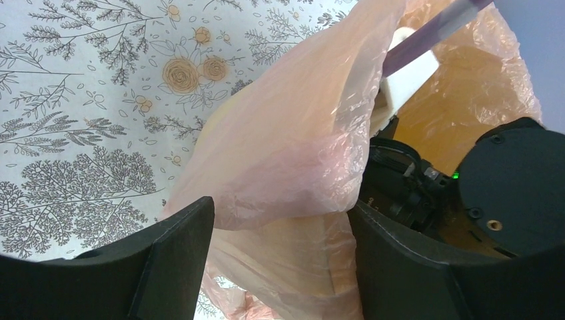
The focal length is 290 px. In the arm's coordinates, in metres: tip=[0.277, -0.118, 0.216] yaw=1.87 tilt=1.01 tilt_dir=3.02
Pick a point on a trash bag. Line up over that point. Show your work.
Trash bag: pixel (277, 163)
Spot straight below the gripper: (279, 199)
Gap right in the picture ≈ -0.019 m
Gap up in the picture ≈ 0.019 m
Picture right, in the arm's axes = (cos(yaw), sin(yaw)) = (cos(1.87), sin(1.87)) = (-0.295, 0.956)
Picture up, in the arm's axes = (-sin(yaw), cos(yaw)) = (-0.956, -0.295)
Move = gap right × picture right + gap up × picture up = -0.019 × (-0.295, 0.956) + 0.019 × (-0.956, -0.295) = (-0.013, -0.024) m
Target = tip + move = (0.277, -0.118) + (-0.013, -0.024) = (0.264, -0.142) m
Distance to move = √((-0.013)² + (-0.024)²) = 0.027 m
Lined up already (within 0.02 m)? 0.027 ≥ 0.02, so no
